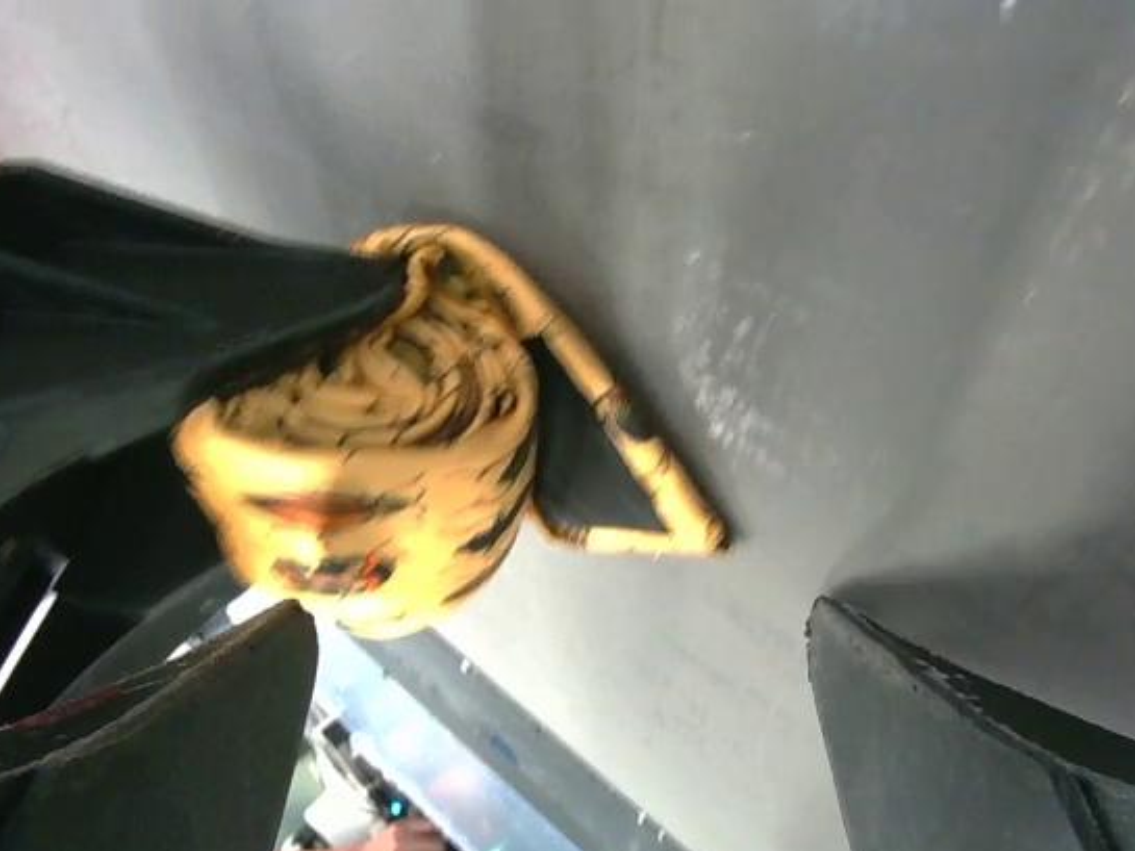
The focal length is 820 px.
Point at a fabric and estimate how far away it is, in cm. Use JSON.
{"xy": [363, 483], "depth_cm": 14.0}
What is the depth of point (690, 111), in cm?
10.4
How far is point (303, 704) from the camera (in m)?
0.141
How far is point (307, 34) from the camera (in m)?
0.151
